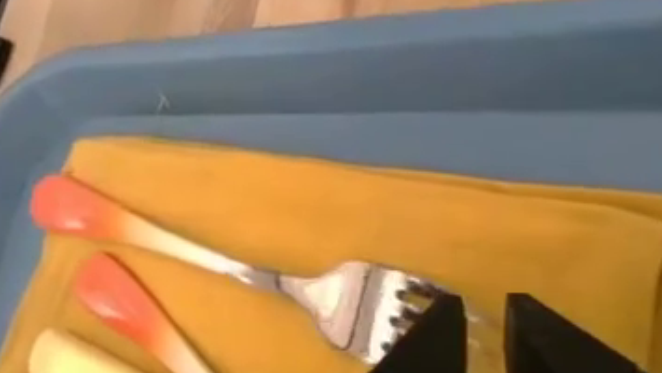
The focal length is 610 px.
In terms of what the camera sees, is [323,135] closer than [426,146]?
No

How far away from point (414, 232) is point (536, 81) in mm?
50

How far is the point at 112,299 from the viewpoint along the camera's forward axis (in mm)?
215

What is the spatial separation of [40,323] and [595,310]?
0.198m

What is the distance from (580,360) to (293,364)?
108mm

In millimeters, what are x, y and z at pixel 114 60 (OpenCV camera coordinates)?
(-78, -46, 235)

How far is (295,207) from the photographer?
0.181m

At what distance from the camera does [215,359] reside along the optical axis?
184 millimetres

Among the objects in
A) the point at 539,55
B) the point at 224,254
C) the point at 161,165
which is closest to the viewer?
the point at 539,55

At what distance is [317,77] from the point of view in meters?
0.186

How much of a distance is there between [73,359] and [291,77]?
11.6cm

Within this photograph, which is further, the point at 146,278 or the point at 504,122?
the point at 146,278

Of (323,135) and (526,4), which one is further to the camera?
(323,135)

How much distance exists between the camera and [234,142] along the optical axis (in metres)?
0.215

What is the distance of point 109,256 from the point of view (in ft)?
0.729

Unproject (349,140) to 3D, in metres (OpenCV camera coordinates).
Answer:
(0.006, -0.014, 0.187)

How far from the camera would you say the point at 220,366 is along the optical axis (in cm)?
18.2

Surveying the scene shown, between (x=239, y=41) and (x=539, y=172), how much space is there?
105 millimetres

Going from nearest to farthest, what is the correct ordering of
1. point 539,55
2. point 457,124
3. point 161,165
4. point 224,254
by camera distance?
point 539,55, point 457,124, point 224,254, point 161,165

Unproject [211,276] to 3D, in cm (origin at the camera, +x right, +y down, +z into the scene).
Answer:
(-3.6, 2.8, 19.4)

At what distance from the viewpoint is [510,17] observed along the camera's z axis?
5.69 inches

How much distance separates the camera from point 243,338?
181mm

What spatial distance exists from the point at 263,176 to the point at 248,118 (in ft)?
0.108
